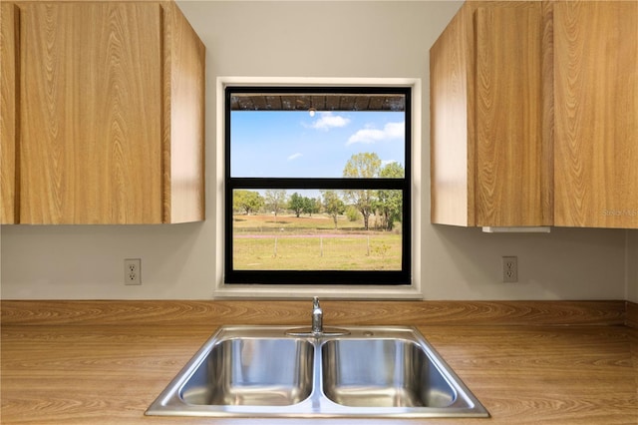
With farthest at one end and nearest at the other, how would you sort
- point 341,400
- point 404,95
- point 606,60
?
point 404,95, point 341,400, point 606,60

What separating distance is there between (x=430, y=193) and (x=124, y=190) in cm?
124

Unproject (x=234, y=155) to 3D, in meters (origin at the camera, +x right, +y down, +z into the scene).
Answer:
(-0.42, -0.28, 1.90)

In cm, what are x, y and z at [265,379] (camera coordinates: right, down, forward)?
(-21, 66, 152)

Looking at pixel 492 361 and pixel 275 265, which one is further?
pixel 275 265

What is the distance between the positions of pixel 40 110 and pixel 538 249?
206 cm

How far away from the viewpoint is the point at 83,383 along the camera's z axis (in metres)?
1.12

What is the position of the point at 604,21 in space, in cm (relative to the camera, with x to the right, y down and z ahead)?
(87, -58, 116)

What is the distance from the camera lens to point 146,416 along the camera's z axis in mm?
954

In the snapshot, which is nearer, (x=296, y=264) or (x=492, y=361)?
(x=492, y=361)

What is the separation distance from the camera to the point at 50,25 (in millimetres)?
1318

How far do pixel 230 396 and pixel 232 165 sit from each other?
1.04m

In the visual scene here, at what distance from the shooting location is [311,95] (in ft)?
6.16

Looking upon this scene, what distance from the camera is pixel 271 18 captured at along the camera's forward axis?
171 cm

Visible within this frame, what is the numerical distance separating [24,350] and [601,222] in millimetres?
2014

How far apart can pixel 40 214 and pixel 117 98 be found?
0.49m

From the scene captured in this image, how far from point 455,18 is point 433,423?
135cm

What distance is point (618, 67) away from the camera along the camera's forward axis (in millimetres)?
1135

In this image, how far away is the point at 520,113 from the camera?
1319 mm

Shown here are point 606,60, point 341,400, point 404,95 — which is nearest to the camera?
point 606,60

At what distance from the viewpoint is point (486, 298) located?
171cm

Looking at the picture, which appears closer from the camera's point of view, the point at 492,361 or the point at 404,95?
the point at 492,361

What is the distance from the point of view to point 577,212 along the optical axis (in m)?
1.24
